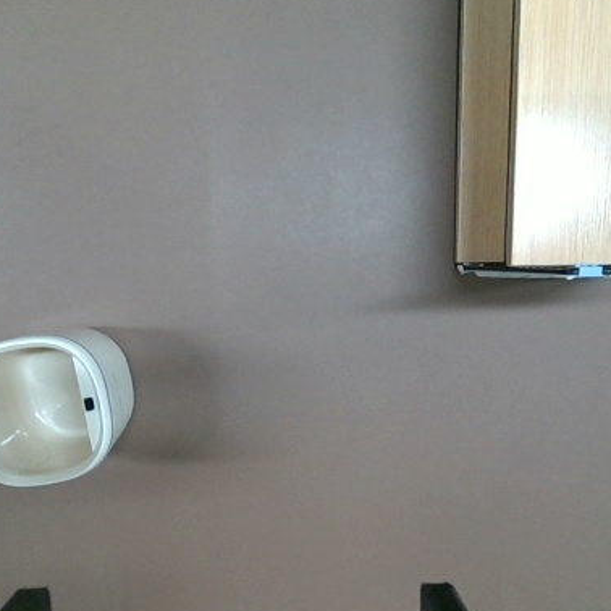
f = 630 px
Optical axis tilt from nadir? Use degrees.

5

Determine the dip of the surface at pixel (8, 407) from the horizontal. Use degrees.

86

